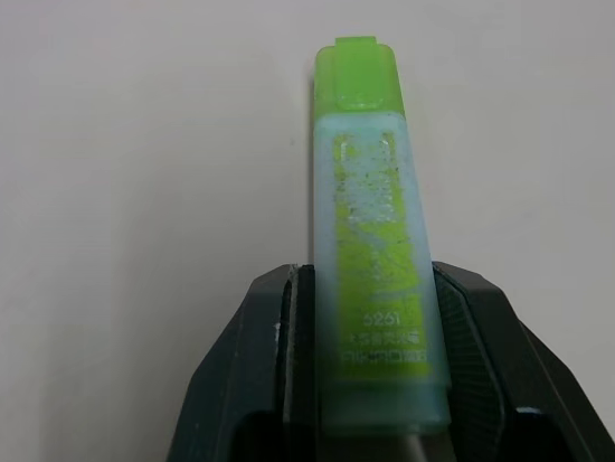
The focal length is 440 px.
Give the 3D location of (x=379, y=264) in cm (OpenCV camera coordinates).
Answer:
(1.4, 0.6, 8.4)

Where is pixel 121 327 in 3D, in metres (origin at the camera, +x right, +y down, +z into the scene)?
(-0.042, 0.022, 0.100)

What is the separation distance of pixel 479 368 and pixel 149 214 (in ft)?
0.286

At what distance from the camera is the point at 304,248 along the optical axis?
0.357 feet

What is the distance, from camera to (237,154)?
123 millimetres

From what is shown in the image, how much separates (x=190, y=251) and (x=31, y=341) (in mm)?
39

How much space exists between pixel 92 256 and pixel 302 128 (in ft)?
0.213

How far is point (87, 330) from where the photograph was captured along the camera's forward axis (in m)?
0.100

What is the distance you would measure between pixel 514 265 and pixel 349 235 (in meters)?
0.043

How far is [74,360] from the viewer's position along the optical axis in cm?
9.6

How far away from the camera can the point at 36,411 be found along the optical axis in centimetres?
9.2

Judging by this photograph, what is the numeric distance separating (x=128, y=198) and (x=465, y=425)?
9.6 centimetres

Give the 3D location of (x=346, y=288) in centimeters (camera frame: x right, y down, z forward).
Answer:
(0.7, 1.1, 8.2)

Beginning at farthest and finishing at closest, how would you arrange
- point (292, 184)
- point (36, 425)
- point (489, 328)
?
point (292, 184) > point (36, 425) > point (489, 328)

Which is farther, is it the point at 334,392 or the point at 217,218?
the point at 217,218

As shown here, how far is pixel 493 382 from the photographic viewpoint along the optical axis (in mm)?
60

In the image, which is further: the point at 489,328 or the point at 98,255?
the point at 98,255

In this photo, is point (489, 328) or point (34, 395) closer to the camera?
point (489, 328)

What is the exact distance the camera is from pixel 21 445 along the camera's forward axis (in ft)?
0.292

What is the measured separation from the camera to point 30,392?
0.307 feet

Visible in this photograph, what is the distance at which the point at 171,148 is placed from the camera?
0.413 feet

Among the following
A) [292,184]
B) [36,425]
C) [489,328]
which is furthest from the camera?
[292,184]

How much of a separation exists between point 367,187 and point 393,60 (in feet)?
0.143
